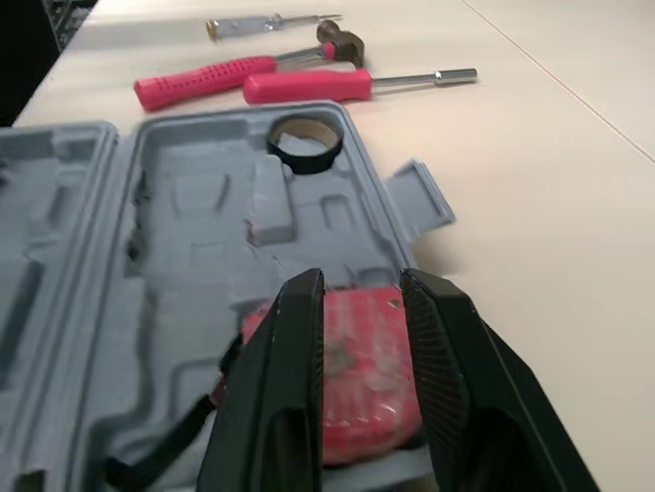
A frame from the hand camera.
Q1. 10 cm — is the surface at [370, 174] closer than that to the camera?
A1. no

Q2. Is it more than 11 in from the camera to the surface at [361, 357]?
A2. no

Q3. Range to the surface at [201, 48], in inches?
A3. The camera is 14 in from the surface at [201, 48].

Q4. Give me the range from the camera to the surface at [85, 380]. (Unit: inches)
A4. It's 5 in away.

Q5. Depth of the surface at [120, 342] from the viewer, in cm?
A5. I'd estimate 15 cm.

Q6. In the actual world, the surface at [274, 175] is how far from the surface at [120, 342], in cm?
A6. Roughly 11 cm in a straight line.

